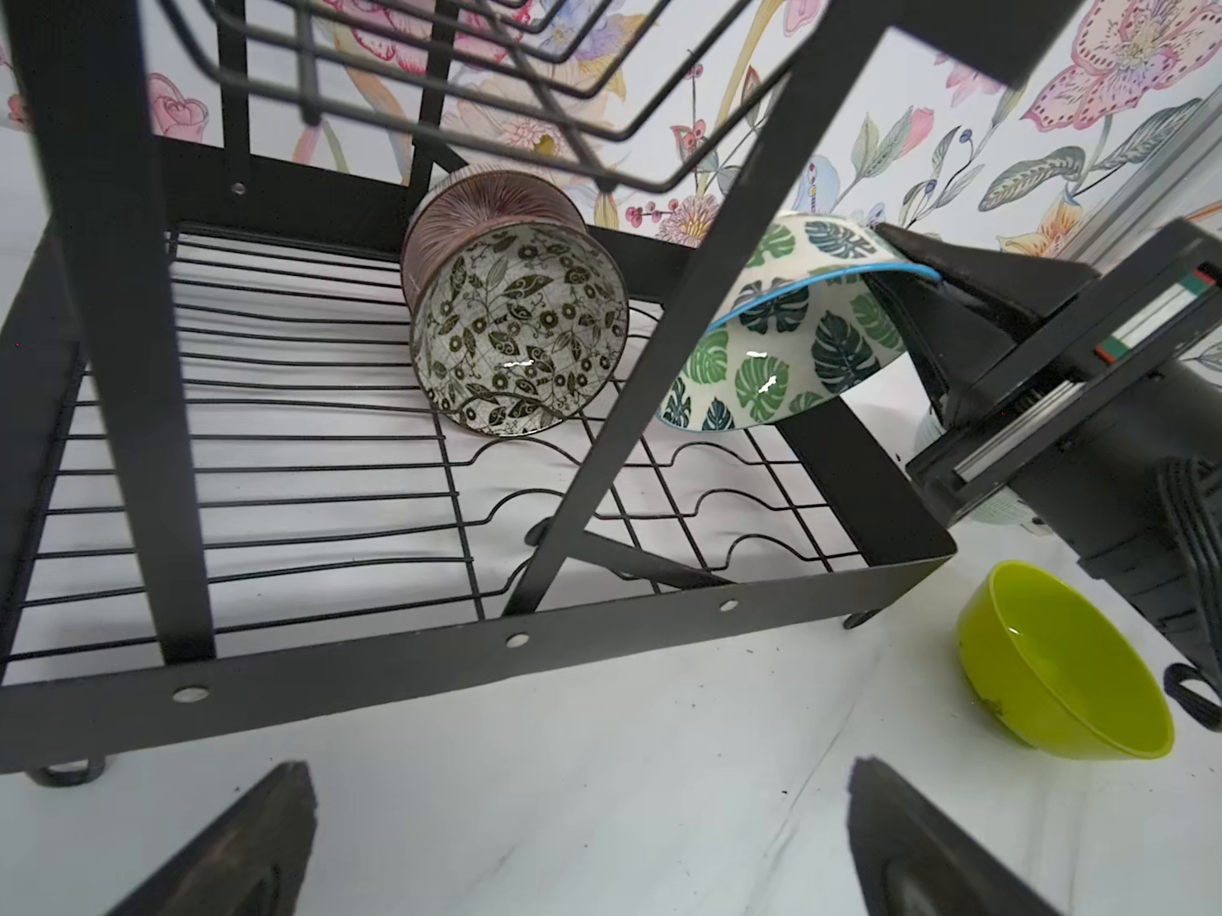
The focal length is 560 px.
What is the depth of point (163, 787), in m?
0.182
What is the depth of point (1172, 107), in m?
0.563
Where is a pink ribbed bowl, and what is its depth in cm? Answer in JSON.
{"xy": [484, 214], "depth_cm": 28.3}
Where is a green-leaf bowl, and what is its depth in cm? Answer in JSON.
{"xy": [784, 342], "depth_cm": 28.6}
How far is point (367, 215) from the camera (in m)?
0.360
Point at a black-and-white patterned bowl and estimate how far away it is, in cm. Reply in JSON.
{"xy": [522, 338], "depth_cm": 34.0}
